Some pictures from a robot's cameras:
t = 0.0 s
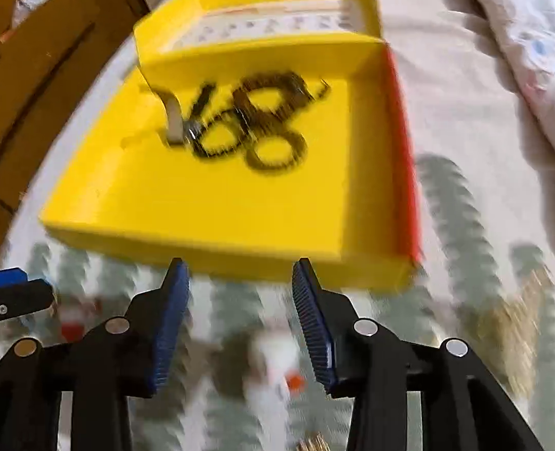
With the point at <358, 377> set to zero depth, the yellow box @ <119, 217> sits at 0.23 metres.
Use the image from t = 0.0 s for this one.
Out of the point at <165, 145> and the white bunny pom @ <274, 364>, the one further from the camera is the point at <165, 145>.
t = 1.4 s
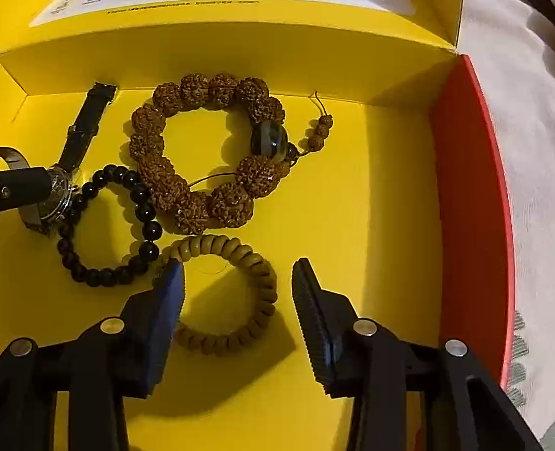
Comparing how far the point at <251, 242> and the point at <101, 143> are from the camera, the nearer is the point at <251, 242>.
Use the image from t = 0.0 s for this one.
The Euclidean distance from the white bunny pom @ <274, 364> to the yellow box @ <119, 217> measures 0.22 metres.
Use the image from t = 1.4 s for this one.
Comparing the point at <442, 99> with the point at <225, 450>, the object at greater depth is the point at <442, 99>.
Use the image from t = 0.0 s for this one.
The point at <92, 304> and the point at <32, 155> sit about 0.91 metres from each other.
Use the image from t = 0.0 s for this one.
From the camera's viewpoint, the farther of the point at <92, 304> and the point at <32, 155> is the point at <32, 155>.
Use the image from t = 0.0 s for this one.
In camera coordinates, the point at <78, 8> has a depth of 0.81 metres.
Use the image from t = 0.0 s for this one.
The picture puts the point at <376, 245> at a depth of 0.24 metres.
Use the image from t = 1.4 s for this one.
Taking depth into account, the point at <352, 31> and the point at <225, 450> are 0.21 metres apart.
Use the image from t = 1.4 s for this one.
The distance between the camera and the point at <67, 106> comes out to 0.19 metres.
